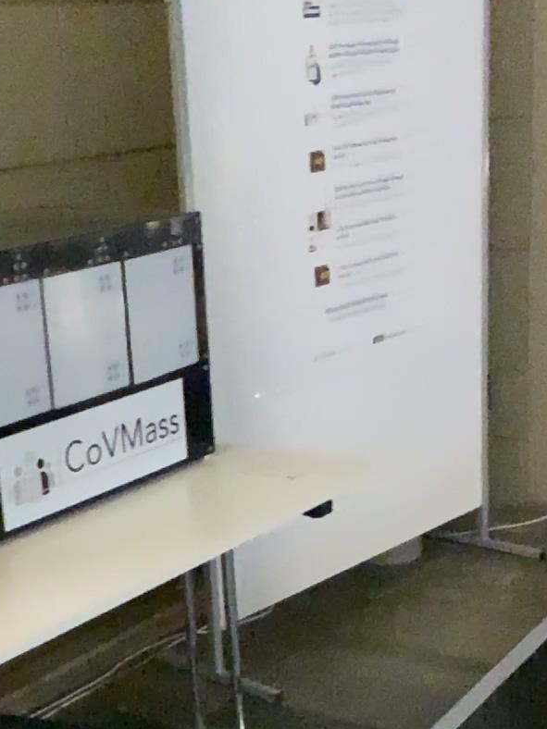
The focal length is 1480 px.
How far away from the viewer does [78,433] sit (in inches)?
109

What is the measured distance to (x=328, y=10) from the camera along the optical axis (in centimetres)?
375

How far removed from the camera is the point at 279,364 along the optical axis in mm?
3754

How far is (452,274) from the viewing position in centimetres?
428

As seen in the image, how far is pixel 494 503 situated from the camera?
473 cm

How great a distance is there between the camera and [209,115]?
11.5ft

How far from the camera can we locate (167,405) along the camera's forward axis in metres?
2.99

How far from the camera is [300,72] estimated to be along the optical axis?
3.70 meters

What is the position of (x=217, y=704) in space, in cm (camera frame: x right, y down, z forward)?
(-14, 81, 348)

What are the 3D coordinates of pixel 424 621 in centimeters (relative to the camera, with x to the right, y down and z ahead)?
(42, 70, 402)

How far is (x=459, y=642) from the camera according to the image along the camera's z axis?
3842 millimetres

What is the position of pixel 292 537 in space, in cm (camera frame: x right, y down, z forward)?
(5, 46, 388)
